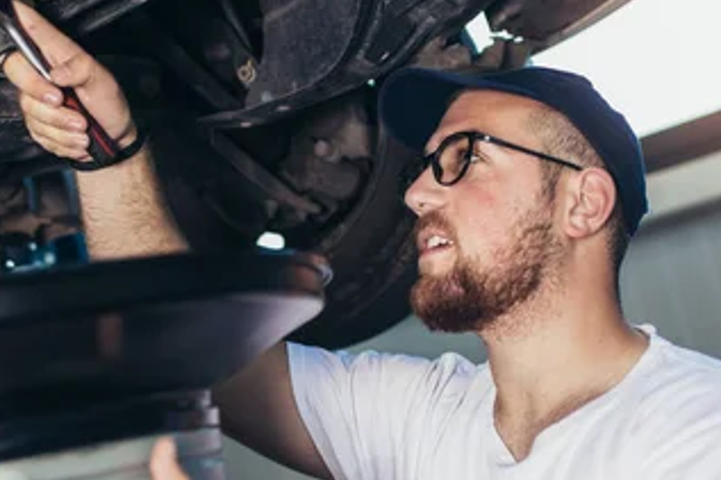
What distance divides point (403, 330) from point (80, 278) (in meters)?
1.51

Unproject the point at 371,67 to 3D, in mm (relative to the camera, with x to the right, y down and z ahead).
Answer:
(13, -202, 1256)

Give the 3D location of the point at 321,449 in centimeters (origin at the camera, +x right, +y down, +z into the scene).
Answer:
(-5, 26, 130)

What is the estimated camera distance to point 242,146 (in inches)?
61.0

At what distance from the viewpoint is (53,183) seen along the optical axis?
157cm

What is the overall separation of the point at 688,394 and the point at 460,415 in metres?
0.30

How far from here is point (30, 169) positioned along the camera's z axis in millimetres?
1449

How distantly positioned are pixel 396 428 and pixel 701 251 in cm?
84

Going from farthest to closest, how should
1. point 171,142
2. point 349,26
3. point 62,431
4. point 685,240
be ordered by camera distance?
point 685,240 > point 171,142 > point 349,26 > point 62,431

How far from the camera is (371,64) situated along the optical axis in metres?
1.25

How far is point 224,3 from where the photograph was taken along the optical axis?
128 cm

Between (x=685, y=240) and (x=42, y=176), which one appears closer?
(x=42, y=176)

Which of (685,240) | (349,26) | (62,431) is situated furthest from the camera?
(685,240)

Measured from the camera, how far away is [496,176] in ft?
4.13

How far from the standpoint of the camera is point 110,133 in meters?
1.11

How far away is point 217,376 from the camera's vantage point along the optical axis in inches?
29.2

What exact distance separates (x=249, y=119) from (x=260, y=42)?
0.38 ft

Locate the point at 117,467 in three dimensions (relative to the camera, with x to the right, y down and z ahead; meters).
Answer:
(-0.15, 0.14, 0.64)

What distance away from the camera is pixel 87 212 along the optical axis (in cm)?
118

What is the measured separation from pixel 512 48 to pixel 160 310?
94 cm

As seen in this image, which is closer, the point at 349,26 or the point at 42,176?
the point at 349,26

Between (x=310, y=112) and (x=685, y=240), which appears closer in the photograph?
(x=310, y=112)

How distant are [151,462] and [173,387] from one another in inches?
2.5
